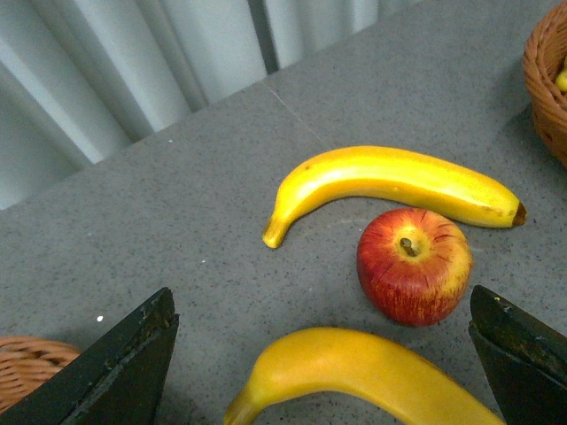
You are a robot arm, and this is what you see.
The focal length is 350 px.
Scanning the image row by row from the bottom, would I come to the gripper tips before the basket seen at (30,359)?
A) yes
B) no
B
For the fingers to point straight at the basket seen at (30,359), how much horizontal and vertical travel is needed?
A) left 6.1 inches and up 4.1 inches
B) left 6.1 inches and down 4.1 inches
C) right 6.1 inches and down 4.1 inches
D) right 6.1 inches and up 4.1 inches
B
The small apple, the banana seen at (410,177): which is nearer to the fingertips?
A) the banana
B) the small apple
B
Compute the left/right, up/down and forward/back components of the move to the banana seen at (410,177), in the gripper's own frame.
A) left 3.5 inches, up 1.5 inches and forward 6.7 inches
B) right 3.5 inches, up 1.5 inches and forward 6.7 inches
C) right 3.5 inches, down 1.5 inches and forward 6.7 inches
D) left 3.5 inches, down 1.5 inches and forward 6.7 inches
C
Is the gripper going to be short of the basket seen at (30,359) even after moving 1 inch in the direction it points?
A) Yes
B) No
A
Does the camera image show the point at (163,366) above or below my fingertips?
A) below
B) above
A
